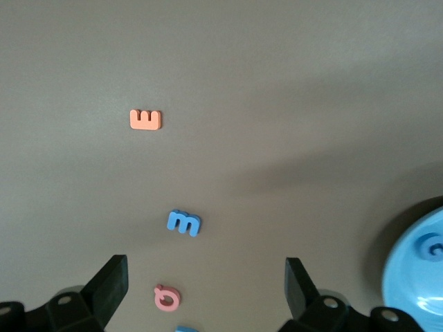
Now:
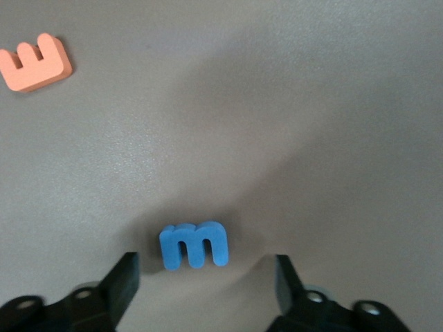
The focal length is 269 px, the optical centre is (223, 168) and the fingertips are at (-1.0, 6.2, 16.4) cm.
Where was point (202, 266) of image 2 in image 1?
[184, 233]
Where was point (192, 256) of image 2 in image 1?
[180, 227]
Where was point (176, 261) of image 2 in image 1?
[173, 226]
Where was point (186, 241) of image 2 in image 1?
[180, 220]
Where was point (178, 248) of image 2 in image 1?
[176, 221]
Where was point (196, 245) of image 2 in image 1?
[184, 223]
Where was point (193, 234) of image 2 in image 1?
[184, 218]
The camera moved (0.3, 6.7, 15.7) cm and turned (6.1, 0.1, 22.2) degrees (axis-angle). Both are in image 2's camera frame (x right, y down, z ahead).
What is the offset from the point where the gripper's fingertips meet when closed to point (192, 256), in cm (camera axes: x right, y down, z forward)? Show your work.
Match in image 1: (180, 227)
Lens distortion: small
With the camera's turn undone = (180, 227) rotated by (-6.1, -0.1, -22.2) degrees = (210, 270)
Disparity in x = 210 - 192 = 18 px
Pixels from centre = 210 - 223 = -13 px
Depth = (focal length · move right - pixels from centre · move ahead) / disparity = (269 · 0.3 - (-13) · 15.7) / 18 = (80.7 - (-204.1)) / 18 = 284.8 / 18 = 15.8 cm
Right of the camera = (x - centre x) · depth / focal length = (192 - 223) · 15.8 / 269 = -1.8 cm
Down from the camera = (y - centre y) · depth / focal length = (256 - 168) · 15.8 / 269 = 5.2 cm
From the fingertips = (right, down, depth) - fingertips = (-1.8, 5.2, 15.8) - (-1.0, 6.2, 16.4) = (-0.8, -1.0, -0.6) cm
Would closing now pinch that exact spot? maybe
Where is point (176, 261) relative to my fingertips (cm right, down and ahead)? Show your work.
Match in image 1: (173, 226)
Lens distortion: small
With the camera's turn undone = (173, 226) rotated by (-6.1, -0.1, -22.2) degrees = (203, 272)
Disparity in x = 203 - 176 = 27 px
Pixels from centre = 203 - 223 = -20 px
Depth = (focal length · move right - pixels from centre · move ahead) / disparity = (269 · 0.3 - (-20) · 15.7) / 27 = (80.7 - (-314)) / 27 = 394.7 / 27 = 14.6 cm
Right of the camera = (x - centre x) · depth / focal length = (176 - 223) · 14.6 / 269 = -2.6 cm
Down from the camera = (y - centre y) · depth / focal length = (261 - 168) · 14.6 / 269 = 5.0 cm
From the fingertips = (right, down, depth) - fingertips = (-2.6, 5.0, 14.6) - (-1.0, 6.2, 16.4) = (-1.6, -1.2, -1.8) cm
Would closing now pinch that exact spot? maybe
